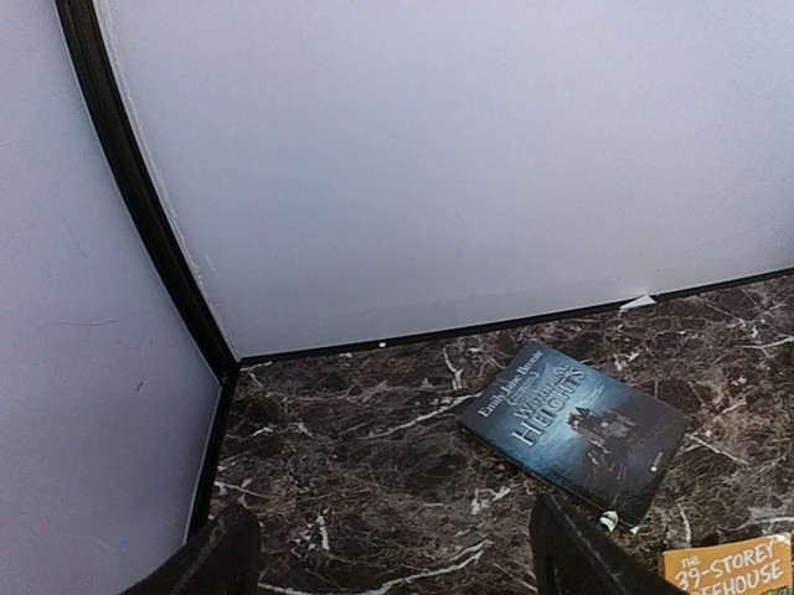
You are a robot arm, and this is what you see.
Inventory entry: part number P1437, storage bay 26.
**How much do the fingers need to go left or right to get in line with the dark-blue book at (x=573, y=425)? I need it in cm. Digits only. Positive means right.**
+18.7

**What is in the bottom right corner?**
It is an orange book with white lettering, partly cut off by the edge of the photo.

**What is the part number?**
The part number is P1437.

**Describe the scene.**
Two books lie on a dark brown marbled surface with pale veins, one dark blue and one orange and only partly in view. Plain pale panels with black edging stand behind and to the left. Two dark gripper fingers show at the bottom edge.

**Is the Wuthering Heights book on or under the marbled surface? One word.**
On

